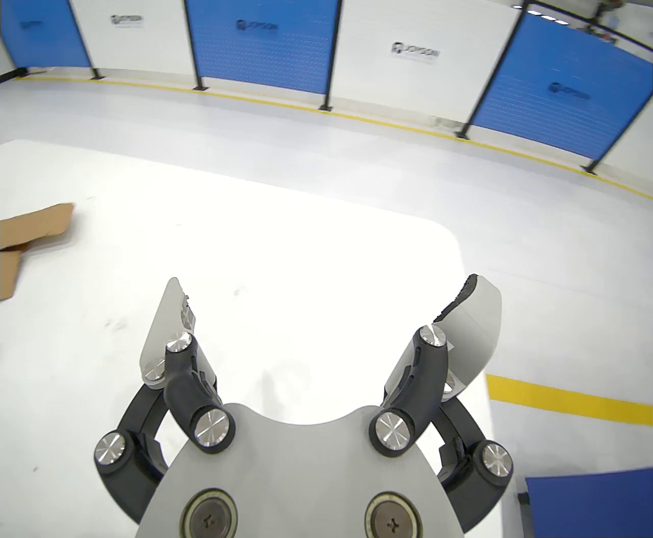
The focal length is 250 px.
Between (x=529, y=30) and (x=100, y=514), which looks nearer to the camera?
(x=100, y=514)

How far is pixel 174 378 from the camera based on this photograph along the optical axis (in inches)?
2.90

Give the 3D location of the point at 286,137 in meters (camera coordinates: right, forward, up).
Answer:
(-0.264, 2.069, 1.059)

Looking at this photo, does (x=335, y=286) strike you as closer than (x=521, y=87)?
Yes

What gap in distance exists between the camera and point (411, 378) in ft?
0.241

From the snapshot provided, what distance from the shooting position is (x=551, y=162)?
243.9 cm

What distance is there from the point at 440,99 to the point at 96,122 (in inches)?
120.93

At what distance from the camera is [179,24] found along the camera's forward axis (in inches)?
84.83

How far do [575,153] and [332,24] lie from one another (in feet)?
9.094

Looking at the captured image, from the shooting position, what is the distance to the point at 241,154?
71.69 inches

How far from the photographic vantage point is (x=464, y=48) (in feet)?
6.337

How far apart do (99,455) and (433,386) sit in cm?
9.6

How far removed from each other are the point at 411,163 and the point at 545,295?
1.350 metres

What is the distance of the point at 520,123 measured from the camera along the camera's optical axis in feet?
7.415

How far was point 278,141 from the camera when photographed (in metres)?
2.012

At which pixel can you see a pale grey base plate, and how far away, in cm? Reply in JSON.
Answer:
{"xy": [301, 474], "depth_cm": 5.2}

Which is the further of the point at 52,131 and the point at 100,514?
the point at 52,131

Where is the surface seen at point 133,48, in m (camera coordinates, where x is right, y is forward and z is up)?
(-1.912, 2.352, 2.236)
